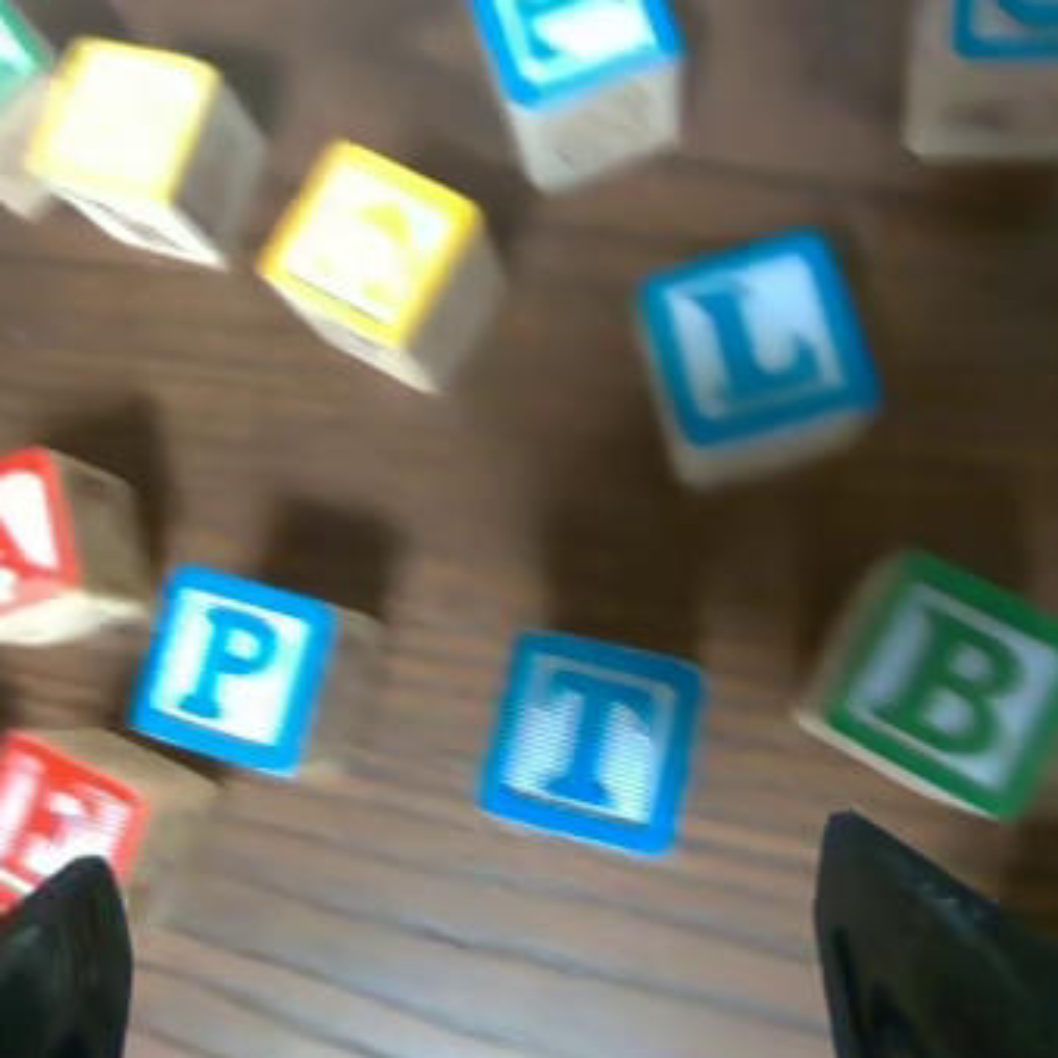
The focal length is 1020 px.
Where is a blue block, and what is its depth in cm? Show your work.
Pixel: (597, 716)
Edges: (571, 837), (612, 648)
Size in pixels = sqrt((612 - 571)**2 + (837 - 648)**2) = 193 px
Real size ~ 3.0 cm
Depth = focal length * real size / size in pixels = 1020 * 3.0 / 193 = 15.9 cm
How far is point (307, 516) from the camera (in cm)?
20.7
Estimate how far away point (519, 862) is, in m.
0.19
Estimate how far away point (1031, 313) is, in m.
0.18
